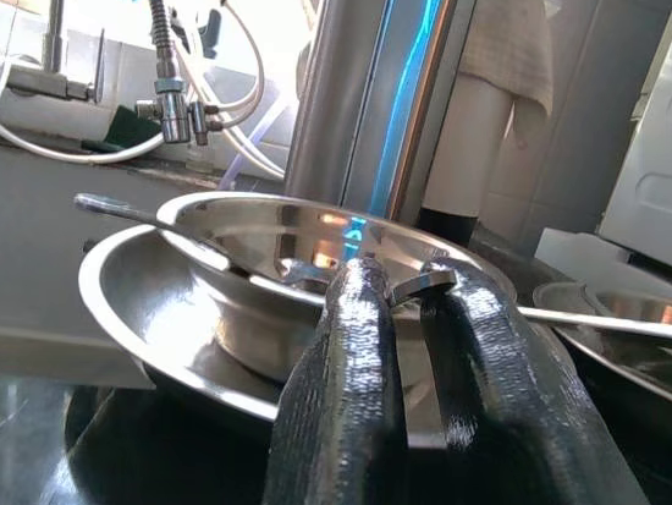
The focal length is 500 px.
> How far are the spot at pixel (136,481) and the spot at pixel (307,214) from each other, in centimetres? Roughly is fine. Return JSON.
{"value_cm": 15}
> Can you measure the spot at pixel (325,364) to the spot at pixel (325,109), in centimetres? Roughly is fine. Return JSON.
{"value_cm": 32}
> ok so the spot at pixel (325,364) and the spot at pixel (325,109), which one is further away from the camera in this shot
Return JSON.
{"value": "spot at pixel (325,109)"}
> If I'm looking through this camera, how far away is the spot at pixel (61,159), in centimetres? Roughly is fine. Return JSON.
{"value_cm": 52}
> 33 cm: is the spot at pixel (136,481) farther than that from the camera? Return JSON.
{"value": false}
